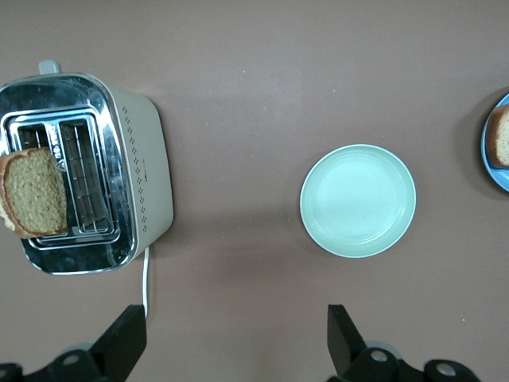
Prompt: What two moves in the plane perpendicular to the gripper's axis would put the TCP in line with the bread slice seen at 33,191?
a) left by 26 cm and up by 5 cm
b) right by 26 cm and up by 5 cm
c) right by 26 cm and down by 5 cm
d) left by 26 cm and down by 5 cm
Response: a

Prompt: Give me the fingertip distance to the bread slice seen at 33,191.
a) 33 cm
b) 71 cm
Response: a

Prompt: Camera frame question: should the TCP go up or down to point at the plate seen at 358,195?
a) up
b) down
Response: a

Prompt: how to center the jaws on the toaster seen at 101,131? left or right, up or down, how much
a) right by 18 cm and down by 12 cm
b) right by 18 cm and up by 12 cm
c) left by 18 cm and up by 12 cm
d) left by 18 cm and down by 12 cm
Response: c

